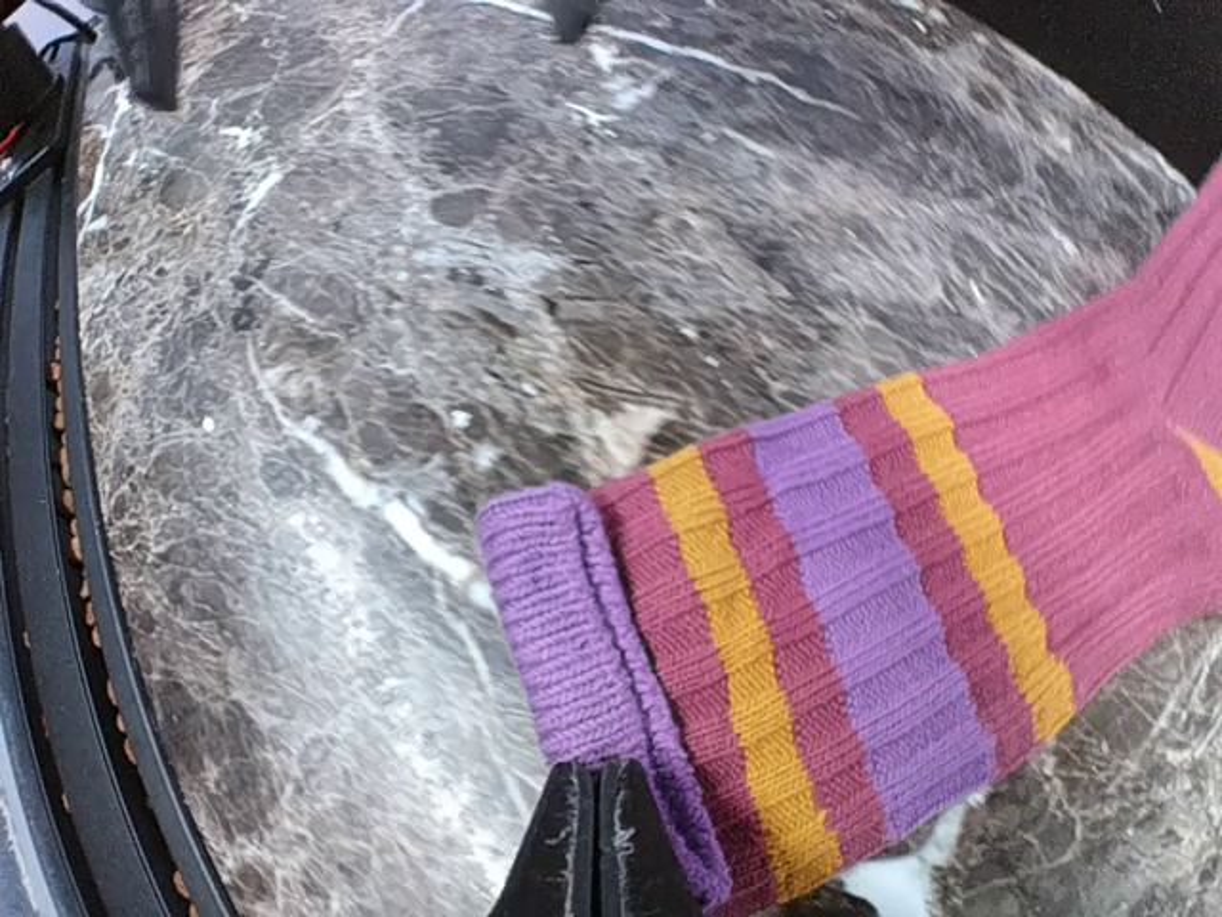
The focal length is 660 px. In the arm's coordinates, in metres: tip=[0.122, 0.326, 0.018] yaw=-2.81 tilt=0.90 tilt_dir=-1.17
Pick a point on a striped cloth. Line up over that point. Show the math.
Striped cloth: pixel (837, 612)
Spot straight below the gripper: (602, 788)
Gap right in the image ≈ 0.041 m
Gap up in the image ≈ 0.028 m
Image right, in the arm's axes = (cos(yaw), sin(yaw)) = (cos(-2.81), sin(-2.81)) = (-0.946, -0.326)
Image up, in the arm's axes = (-sin(yaw), cos(yaw)) = (0.326, -0.946)
Move = gap right · image right + gap up · image up = 0.041 · (-0.946, -0.326) + 0.028 · (0.326, -0.946) = (-0.030, -0.040) m
Target = tip + move = (0.122, 0.326) + (-0.030, -0.040) = (0.092, 0.286) m
Distance to move = √((-0.030)² + (-0.040)²) = 0.050 m
Already lined up (within 0.02 m)? 0.050 ≥ 0.02, so no
